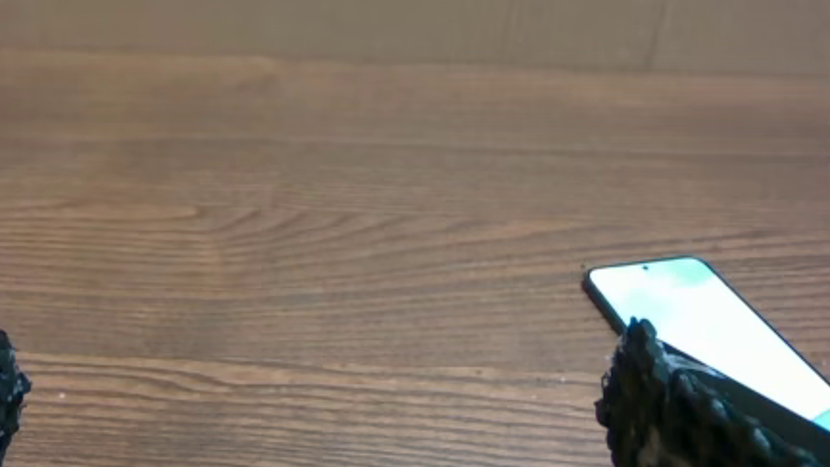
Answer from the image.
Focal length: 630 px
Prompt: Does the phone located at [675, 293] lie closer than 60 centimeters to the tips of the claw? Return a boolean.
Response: True

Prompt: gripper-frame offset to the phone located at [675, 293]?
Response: 18.9 centimeters to the right, 14.6 centimeters down, 19.3 centimeters forward

